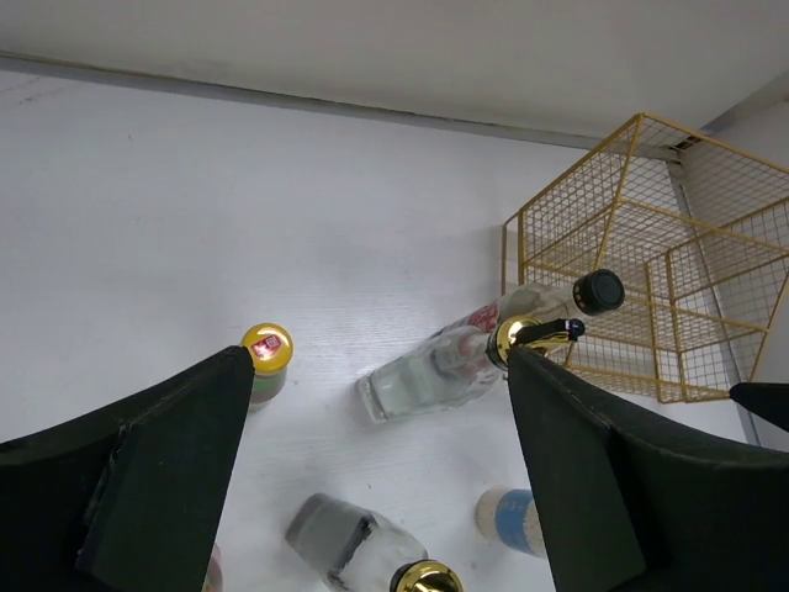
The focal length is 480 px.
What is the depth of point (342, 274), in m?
0.545
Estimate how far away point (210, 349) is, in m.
0.472
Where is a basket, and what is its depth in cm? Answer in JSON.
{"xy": [710, 305], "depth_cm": 75.4}
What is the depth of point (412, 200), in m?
0.609
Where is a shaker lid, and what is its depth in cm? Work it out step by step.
Location: (598, 292)
Edge pixels: (576, 301), (622, 283)
Span in pixels = sqrt((622 - 576)^2 + (301 - 283)^2) = 49 px
Actual span: about 3.6 cm
Depth = focal length * actual span / span in pixels = 480 * 3.6 / 49 = 35.3 cm
